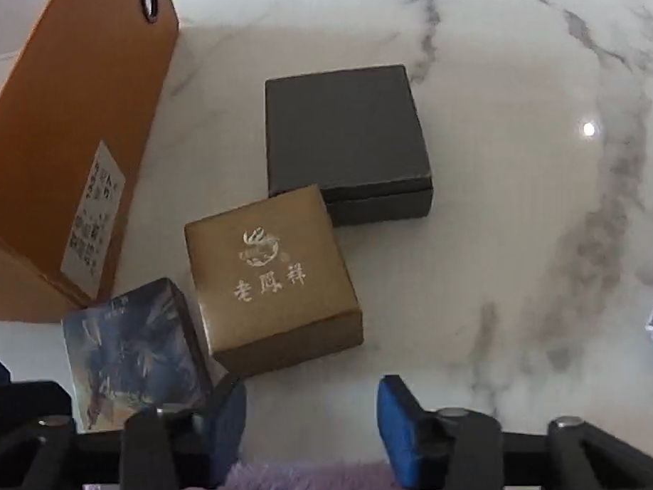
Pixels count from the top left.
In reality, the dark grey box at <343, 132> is 7 cm wide.
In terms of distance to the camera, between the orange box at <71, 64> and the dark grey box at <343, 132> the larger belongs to the dark grey box.
